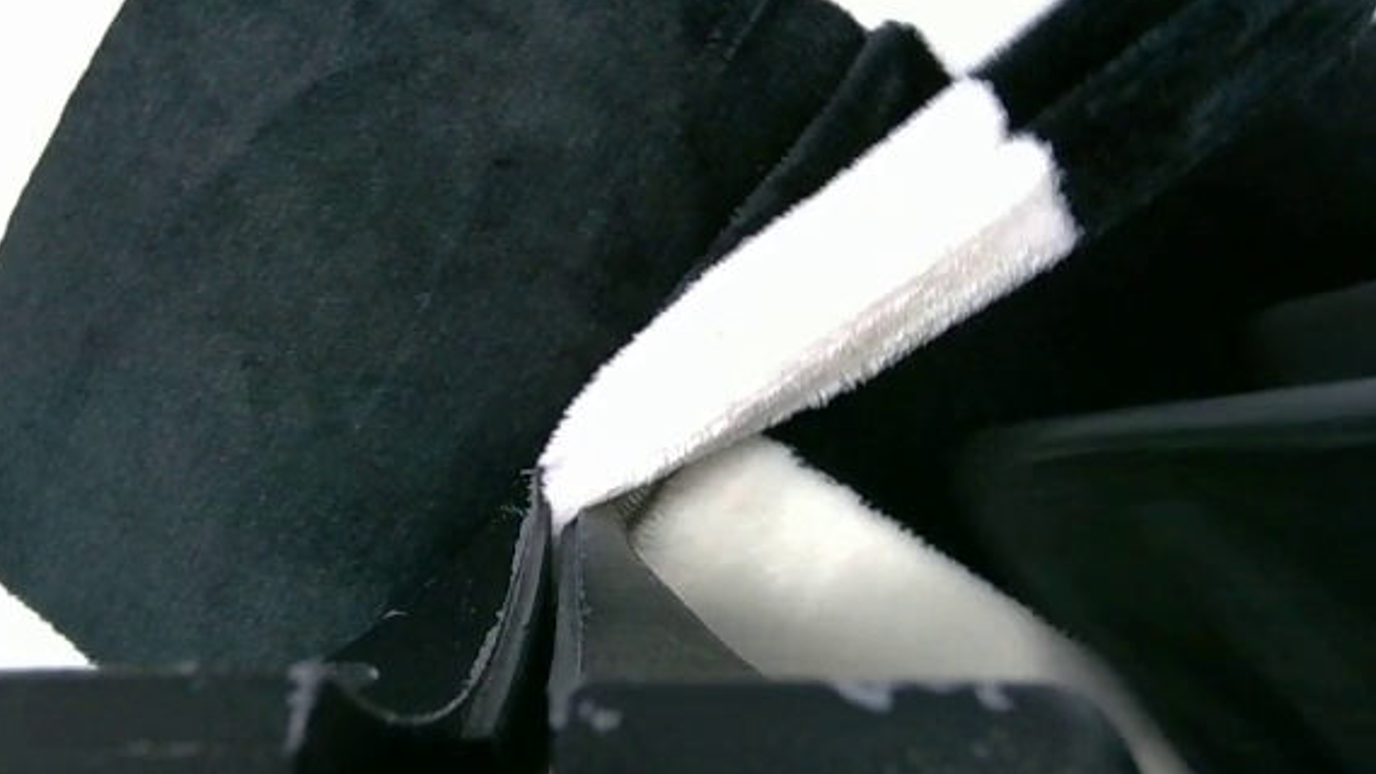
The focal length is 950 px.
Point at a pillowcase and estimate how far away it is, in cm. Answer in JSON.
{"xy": [801, 310], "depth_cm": 15.6}
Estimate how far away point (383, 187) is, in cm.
17.6
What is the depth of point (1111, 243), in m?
0.18
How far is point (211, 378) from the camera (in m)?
0.17
